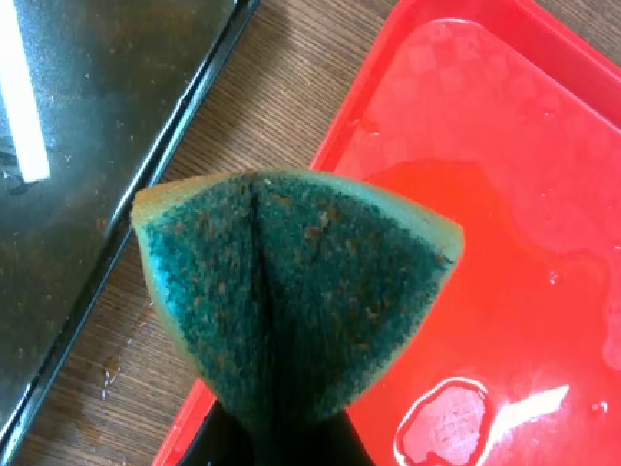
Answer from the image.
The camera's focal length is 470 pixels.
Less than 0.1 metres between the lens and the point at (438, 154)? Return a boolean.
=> False
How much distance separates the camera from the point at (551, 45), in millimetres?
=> 227 millimetres
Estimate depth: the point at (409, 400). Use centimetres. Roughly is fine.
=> 22 centimetres
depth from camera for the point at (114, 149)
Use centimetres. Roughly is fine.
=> 18 centimetres
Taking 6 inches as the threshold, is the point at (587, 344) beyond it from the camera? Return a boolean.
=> True
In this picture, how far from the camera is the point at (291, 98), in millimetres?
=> 203 millimetres
